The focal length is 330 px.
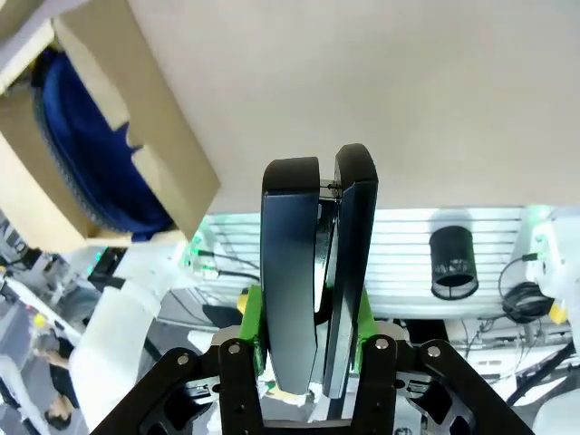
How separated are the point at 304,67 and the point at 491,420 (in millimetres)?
259

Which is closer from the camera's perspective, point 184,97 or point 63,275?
point 184,97

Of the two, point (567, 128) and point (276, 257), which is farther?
point (567, 128)

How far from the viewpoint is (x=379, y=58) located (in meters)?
0.226

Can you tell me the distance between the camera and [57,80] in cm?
20.8

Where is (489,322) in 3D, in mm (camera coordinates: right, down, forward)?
(485, 237, 675)

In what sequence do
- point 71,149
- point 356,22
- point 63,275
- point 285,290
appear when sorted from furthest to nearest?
1. point 63,275
2. point 71,149
3. point 356,22
4. point 285,290

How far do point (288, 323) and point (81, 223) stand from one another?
14.65 inches

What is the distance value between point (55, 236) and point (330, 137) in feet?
1.293

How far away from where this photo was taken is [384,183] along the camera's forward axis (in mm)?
313

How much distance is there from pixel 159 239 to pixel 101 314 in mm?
300

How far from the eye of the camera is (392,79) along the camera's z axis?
9.28 inches

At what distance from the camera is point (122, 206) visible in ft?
0.966

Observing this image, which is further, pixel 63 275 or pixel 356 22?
pixel 63 275

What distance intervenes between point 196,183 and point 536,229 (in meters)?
0.523

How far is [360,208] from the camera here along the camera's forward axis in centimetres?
10.0

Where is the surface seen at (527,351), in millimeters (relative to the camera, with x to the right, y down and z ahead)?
(583, 311, 618)

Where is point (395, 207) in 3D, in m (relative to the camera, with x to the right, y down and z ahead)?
(0.110, -0.018, 0.333)

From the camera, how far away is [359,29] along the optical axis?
21.3cm

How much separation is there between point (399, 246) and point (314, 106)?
1.270 ft

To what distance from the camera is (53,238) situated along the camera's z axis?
39.4 cm

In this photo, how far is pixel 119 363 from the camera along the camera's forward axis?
460mm

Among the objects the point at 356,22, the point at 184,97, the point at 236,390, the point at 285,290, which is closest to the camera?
the point at 236,390
